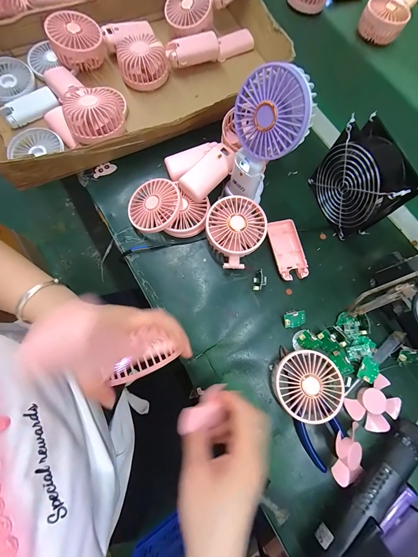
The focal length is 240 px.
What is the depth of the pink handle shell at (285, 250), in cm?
38.3
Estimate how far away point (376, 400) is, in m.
0.316
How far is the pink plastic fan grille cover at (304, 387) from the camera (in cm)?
32.4
